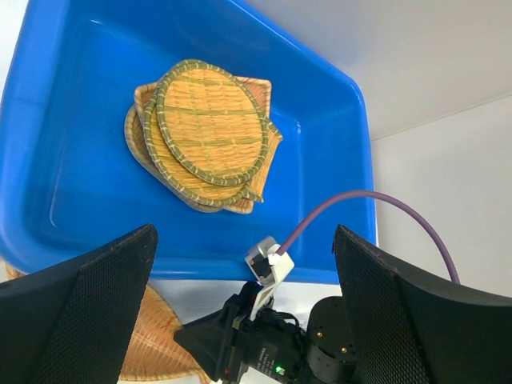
Prompt: how far to the blue plastic bin at x=75, y=191 from the fingertips
Response: 12.2 in.

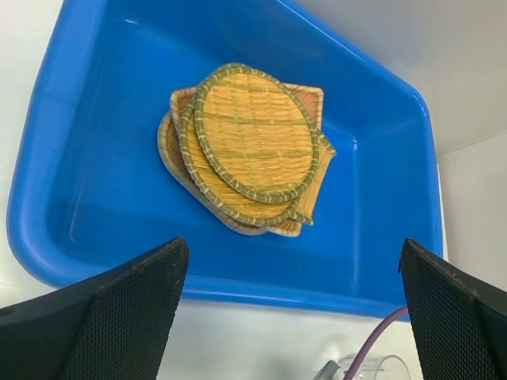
Prompt: how far to the blue plastic bin at x=139, y=35 from the fingertips
Response: 17.5 in.

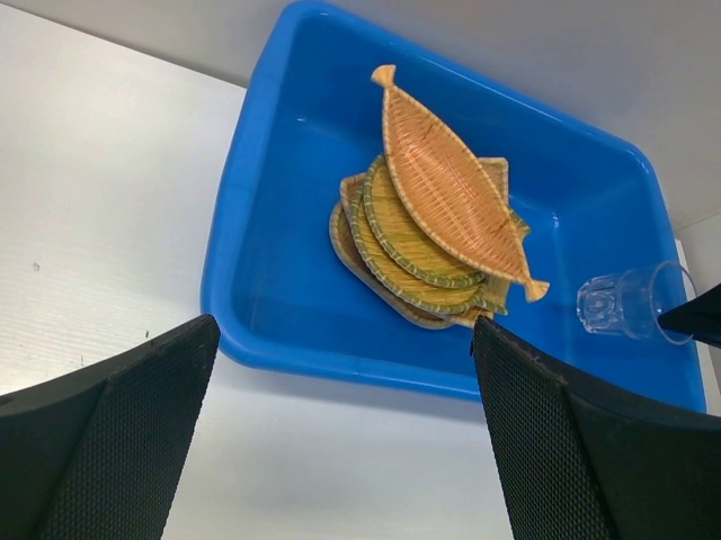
Prompt: how far to the blue plastic bin at x=294, y=314 from the fingertips
Response: 12.8 in.

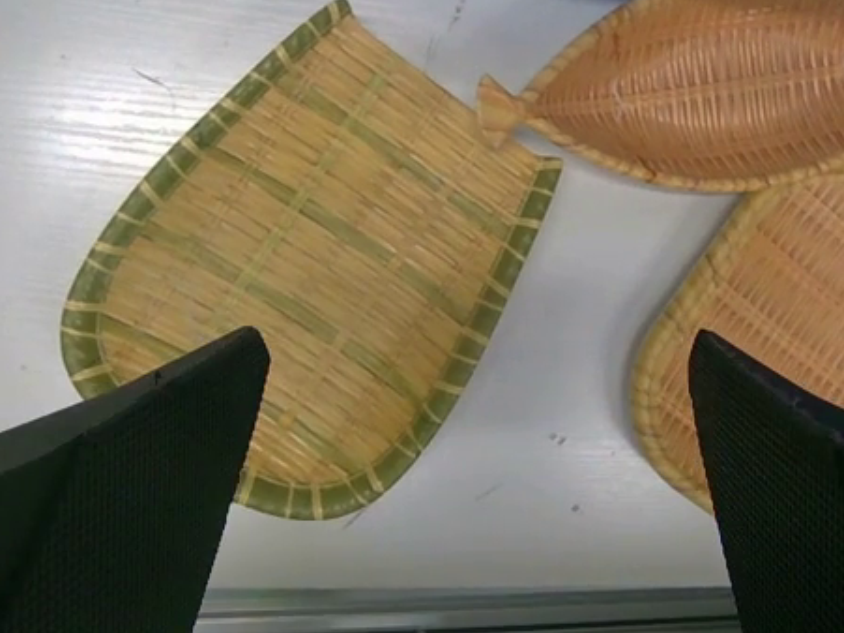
Prompt: how far to the leaf-shaped tray at x=751, y=77 from the fingertips
Response: 11.3 in.

